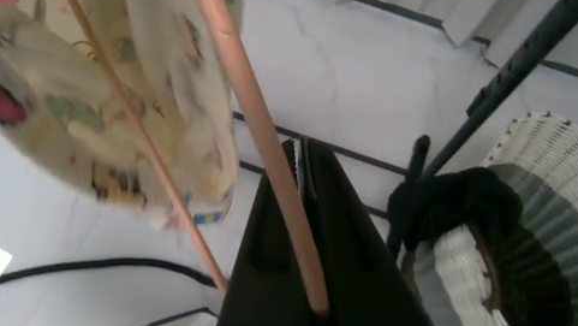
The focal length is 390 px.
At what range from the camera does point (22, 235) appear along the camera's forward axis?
3.325 feet

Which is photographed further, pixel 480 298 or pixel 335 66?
pixel 335 66

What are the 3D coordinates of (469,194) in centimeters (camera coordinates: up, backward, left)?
(-4.4, -56.8, -25.4)

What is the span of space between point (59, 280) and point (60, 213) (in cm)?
18.4

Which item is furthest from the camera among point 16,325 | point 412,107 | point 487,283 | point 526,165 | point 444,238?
point 412,107

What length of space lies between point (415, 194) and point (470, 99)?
70.4 centimetres

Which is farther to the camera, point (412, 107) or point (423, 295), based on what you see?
point (412, 107)

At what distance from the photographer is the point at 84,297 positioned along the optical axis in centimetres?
96.2

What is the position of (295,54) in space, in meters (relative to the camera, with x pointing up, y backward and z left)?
(0.358, -1.293, -0.017)

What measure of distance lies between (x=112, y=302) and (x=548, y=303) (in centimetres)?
102.6

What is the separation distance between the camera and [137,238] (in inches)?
40.45

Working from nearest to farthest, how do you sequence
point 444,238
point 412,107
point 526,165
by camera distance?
point 444,238, point 526,165, point 412,107

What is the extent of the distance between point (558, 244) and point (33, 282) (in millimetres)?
1247

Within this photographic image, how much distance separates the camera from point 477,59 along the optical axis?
1.300m

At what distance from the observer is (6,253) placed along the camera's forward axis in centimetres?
99.2

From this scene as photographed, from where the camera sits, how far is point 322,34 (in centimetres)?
132.8

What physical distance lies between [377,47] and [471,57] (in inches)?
11.96

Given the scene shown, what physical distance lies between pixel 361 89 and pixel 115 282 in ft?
2.966

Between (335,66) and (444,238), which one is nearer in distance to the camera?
(444,238)

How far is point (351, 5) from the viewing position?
1376 mm

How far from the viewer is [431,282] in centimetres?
75.6

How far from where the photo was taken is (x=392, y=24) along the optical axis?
1.346 meters

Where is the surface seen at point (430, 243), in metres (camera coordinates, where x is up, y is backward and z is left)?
(-0.147, -0.726, -0.257)
